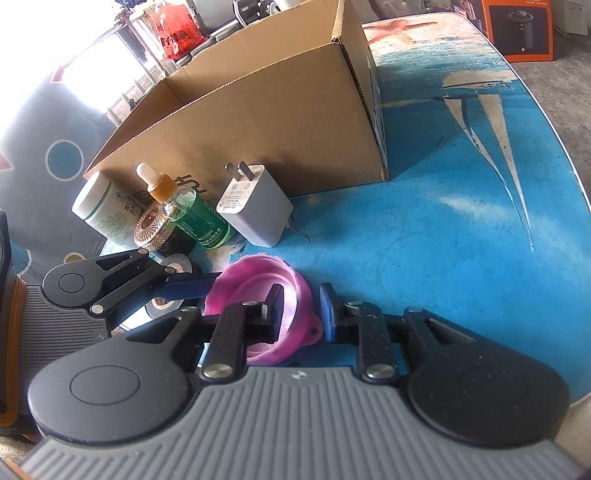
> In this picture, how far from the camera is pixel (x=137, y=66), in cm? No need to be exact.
approx. 138 cm
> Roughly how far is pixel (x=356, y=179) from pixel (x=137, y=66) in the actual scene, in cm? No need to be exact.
approx. 193 cm
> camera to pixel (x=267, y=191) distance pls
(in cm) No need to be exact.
approx. 20 cm
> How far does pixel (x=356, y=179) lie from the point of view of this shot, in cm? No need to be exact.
approx. 20 cm
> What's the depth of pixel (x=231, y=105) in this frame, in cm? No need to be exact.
approx. 16 cm
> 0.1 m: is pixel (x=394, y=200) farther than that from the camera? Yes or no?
yes
